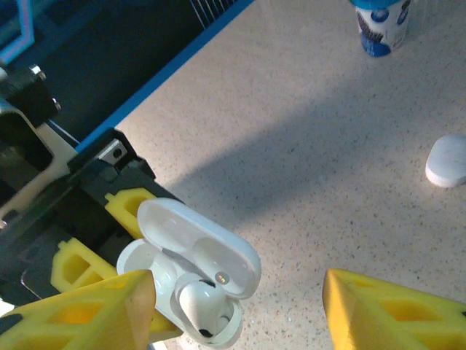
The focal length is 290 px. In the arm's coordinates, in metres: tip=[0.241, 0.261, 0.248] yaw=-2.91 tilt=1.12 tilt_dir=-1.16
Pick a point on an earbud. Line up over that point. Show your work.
Earbud: at (206, 305)
Where the gripper would land: (249, 291)
Gap right in the picture ≈ -0.015 m
Gap up in the picture ≈ -0.004 m
Picture right, in the arm's axes = (cos(yaw), sin(yaw)) = (cos(-2.91), sin(-2.91)) = (-0.973, -0.230)
Picture up, in the arm's axes = (-sin(yaw), cos(yaw)) = (0.230, -0.973)
Move = gap right × picture right + gap up × picture up = -0.015 × (-0.973, -0.230) + (-0.004) × (0.230, -0.973) = (0.014, 0.007) m
Target = tip + move = (0.241, 0.261) + (0.014, 0.007) = (0.255, 0.268) m
Length of the move = √(0.014² + 0.007²) = 0.016 m
Lined up already (within 0.02 m)? 0.016 < 0.02, so yes
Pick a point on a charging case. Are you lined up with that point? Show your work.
Charging case: at (182, 243)
Where the gripper would land: (249, 291)
Gap right in the picture ≈ -0.026 m
Gap up in the picture ≈ 0.021 m
Picture right, in the arm's axes = (cos(yaw), sin(yaw)) = (cos(-2.91), sin(-2.91)) = (-0.973, -0.230)
Picture up, in the arm's axes = (-sin(yaw), cos(yaw)) = (0.230, -0.973)
Move = gap right × picture right + gap up × picture up = -0.026 × (-0.973, -0.230) + 0.021 × (0.230, -0.973) = (0.030, -0.014) m
Target = tip + move = (0.241, 0.261) + (0.030, -0.014) = (0.271, 0.247) m
Length of the move = √(0.030² + (-0.014)²) = 0.033 m
Lined up (within 0.02 m)? 0.033 ≥ 0.02, so no
